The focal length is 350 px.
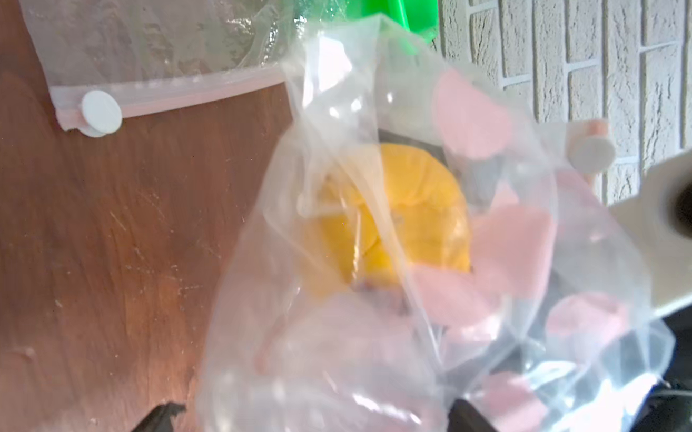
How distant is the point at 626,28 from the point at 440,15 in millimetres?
261

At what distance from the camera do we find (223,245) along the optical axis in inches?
7.90

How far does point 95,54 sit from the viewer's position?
0.131 m

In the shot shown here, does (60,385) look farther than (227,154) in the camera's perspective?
No

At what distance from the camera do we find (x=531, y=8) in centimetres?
57.4

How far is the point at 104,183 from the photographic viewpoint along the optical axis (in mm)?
135

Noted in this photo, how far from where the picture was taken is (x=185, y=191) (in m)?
0.176

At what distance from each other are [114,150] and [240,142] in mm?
87

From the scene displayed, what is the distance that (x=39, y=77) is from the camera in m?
0.114

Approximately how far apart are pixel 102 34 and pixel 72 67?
0.81 inches

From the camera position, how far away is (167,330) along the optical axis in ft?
0.530

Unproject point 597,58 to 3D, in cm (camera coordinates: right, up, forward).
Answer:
(37.3, 22.1, 56.4)

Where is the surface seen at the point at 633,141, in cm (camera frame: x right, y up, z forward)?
(42.9, 10.6, 57.4)

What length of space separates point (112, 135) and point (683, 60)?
0.712m

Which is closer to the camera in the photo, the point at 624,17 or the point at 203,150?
the point at 203,150

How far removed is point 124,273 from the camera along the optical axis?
0.465 ft

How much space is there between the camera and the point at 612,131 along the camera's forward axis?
58.0 centimetres

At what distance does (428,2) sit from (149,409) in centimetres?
56.3

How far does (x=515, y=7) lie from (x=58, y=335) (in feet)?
2.244

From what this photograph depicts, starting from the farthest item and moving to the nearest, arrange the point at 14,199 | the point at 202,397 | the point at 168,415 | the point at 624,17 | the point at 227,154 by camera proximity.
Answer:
the point at 624,17
the point at 227,154
the point at 202,397
the point at 14,199
the point at 168,415

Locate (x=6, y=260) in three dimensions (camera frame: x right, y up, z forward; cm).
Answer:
(-10.9, -1.3, 10.4)

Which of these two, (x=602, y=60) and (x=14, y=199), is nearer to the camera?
(x=14, y=199)

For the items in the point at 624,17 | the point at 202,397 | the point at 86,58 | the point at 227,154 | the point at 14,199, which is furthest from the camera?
the point at 624,17
